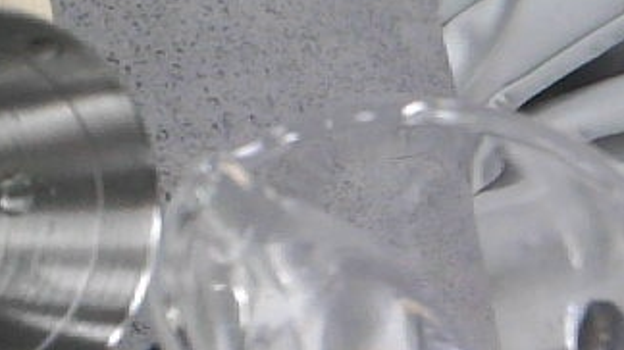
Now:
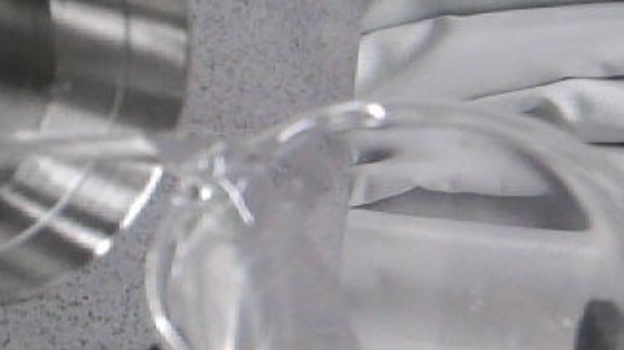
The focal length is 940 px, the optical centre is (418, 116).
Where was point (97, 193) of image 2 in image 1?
[105, 285]
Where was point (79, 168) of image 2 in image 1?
[84, 266]
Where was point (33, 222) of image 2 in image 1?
[48, 333]
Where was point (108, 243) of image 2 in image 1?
[120, 329]
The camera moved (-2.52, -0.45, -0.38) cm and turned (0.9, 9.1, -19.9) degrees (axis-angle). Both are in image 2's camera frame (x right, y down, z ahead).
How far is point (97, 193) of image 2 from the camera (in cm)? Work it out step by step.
Same point in image 1: (105, 285)
Lens distortion: small
Corrected for the turn = (105, 285) rotated by (-0.9, -9.1, 19.9) degrees = (-116, 160)
Parallax in x = -116 - 97 = -213 px
Pixels from centre = -116 - 418 = -534 px
Depth = (focal length * move right - pixels from centre * move ahead) / parallax = (940 * (-2.52) - (-534) * (-0.38)) / (-213) = (-2368.8 - 202.92) / (-213) = -2571.72 / (-213) = 12.1 cm
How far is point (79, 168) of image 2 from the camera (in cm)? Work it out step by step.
Same point in image 1: (84, 266)
Lens distortion: small
Corrected for the turn = (84, 266) rotated by (-0.9, -9.1, 19.9) degrees = (-131, 134)
Parallax in x = -131 - 79 = -210 px
Pixels from centre = -131 - 418 = -549 px
Depth = (focal length * move right - pixels from centre * move ahead) / parallax = (940 * (-2.52) - (-549) * (-0.38)) / (-210) = (-2368.8 - 208.62) / (-210) = -2577.42 / (-210) = 12.3 cm
